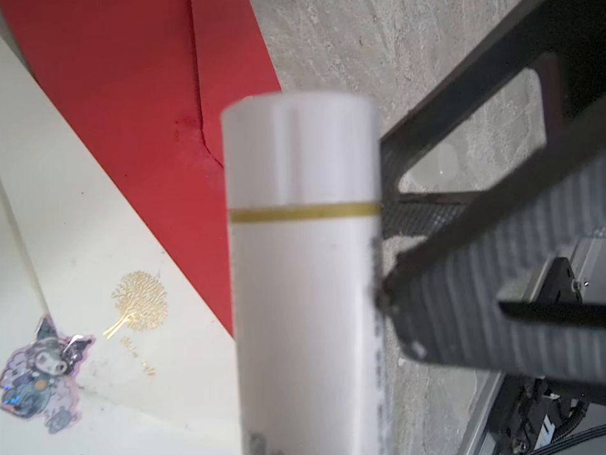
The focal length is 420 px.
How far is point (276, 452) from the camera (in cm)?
6.1
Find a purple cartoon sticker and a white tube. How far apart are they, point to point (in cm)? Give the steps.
Purple cartoon sticker: at (36, 381), depth ≈ 15.9 cm
White tube: at (302, 140), depth ≈ 5.8 cm
Gap across the image ≈ 11.7 cm
Depth gap = 15.9 − 5.8 = 10.1 cm
Straight-line distance = √(gap across the image² + depth gap²) = √(11.7² + 10.1²) = 15.5 cm
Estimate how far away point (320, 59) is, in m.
0.25
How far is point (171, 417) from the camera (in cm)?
18.8
